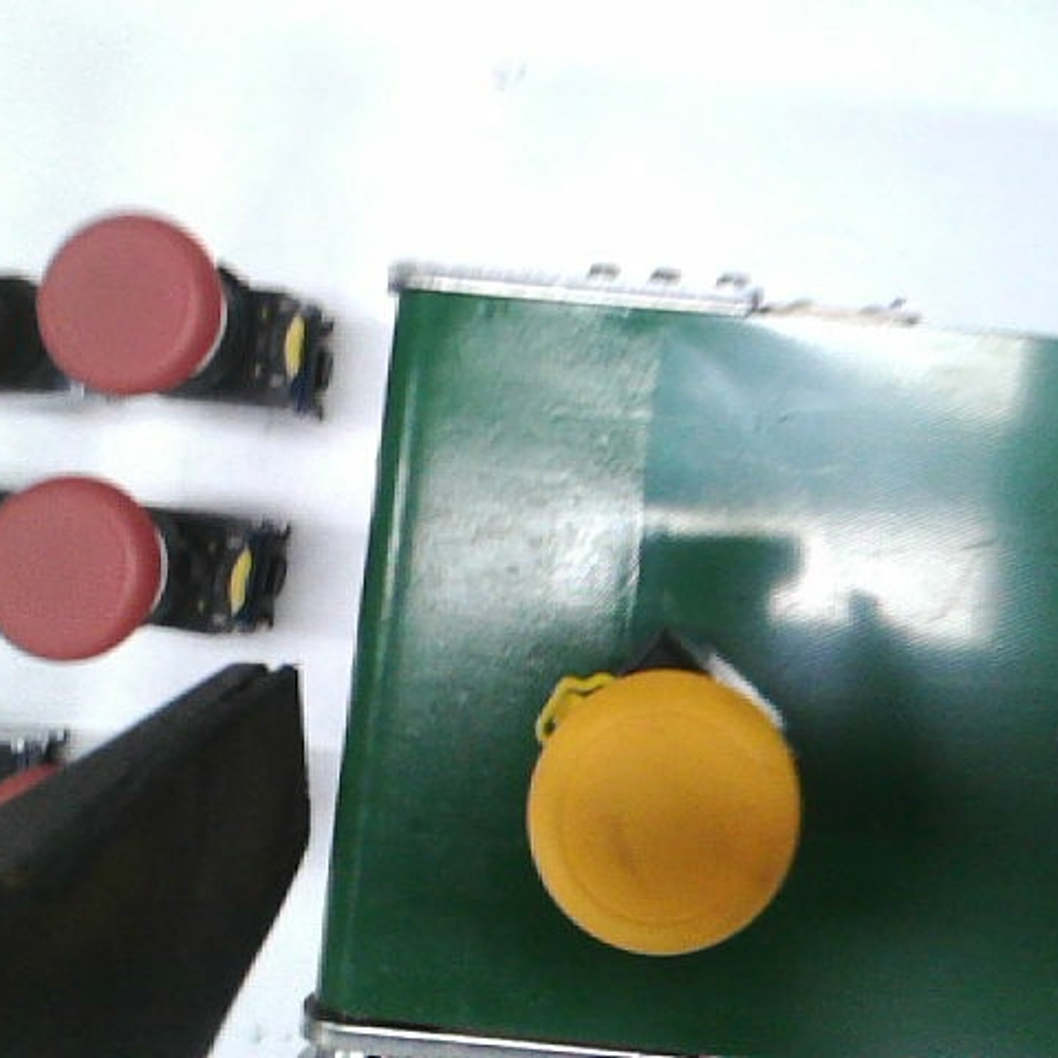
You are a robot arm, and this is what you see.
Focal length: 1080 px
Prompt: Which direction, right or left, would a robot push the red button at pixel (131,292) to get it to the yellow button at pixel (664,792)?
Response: right

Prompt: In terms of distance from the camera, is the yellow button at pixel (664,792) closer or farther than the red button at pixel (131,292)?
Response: closer

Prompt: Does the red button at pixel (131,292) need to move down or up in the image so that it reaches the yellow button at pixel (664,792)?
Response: down

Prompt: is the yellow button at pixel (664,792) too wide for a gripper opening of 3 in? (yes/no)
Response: no

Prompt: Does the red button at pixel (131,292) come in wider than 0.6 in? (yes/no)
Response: yes

